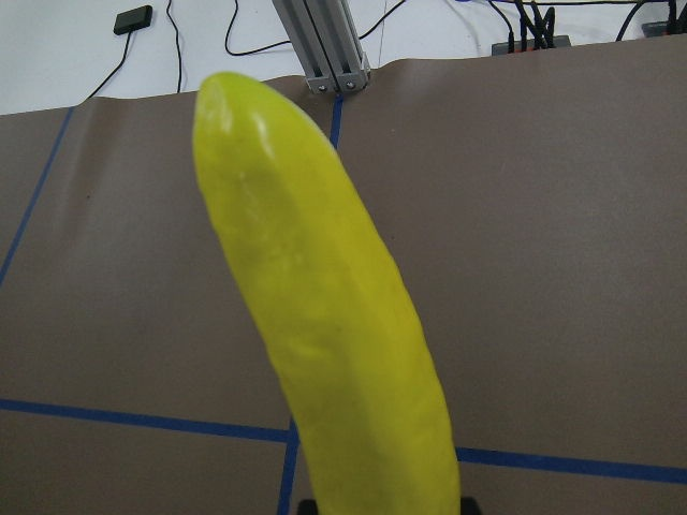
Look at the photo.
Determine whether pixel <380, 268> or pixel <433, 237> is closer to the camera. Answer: pixel <380, 268>
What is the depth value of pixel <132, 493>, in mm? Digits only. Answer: 433
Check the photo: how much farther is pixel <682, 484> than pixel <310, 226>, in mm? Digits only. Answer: 214
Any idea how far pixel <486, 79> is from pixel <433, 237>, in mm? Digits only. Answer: 187
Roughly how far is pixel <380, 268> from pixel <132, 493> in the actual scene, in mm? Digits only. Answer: 415
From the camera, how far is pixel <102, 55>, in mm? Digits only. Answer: 907
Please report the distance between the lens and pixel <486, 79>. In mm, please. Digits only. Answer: 513
